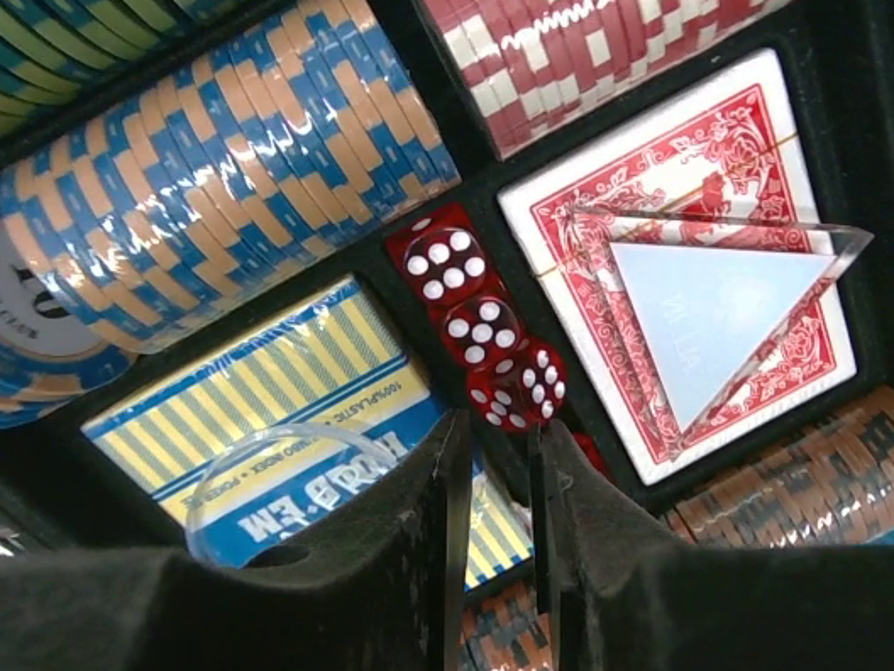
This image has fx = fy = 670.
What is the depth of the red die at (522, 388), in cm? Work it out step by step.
Physical span ≈ 2.2 cm
Edge pixels: (478, 411), (563, 369)
Apparent span = √((563 − 478)² + (411 − 369)²) = 95 px
Distance = focal length × physical span / apparent span = 670 × 2.2 / 95 = 15.5 cm
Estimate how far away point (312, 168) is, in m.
0.105
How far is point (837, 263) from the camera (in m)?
0.153
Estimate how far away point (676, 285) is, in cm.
14.5
